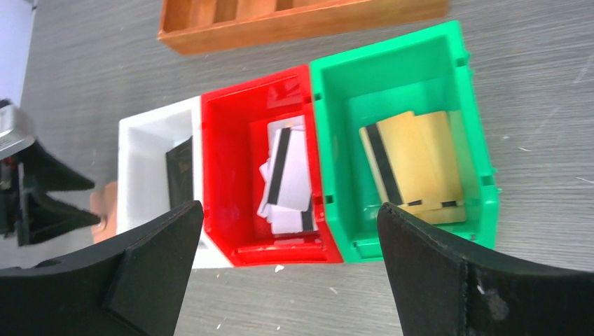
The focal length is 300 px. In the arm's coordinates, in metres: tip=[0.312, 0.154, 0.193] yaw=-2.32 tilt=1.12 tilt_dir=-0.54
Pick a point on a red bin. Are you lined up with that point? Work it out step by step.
Red bin: at (217, 189)
Going straight down, the gripper lands at: (341, 218)
Error right in the picture ≈ -0.125 m
Error up in the picture ≈ 0.031 m
Picture right, in the arm's axes = (cos(yaw), sin(yaw)) = (cos(-2.32), sin(-2.32)) = (-0.681, -0.732)
Picture up, in the arm's axes = (-sin(yaw), cos(yaw)) = (0.732, -0.681)
Move = error right × picture right + error up × picture up = -0.125 × (-0.681, -0.732) + 0.031 × (0.732, -0.681) = (0.108, 0.070) m
Goal = tip + move = (0.312, 0.154) + (0.108, 0.070) = (0.420, 0.224) m
Length of the move = √(0.108² + 0.070²) = 0.129 m
Lined up (within 0.02 m)? 0.129 ≥ 0.02, so no
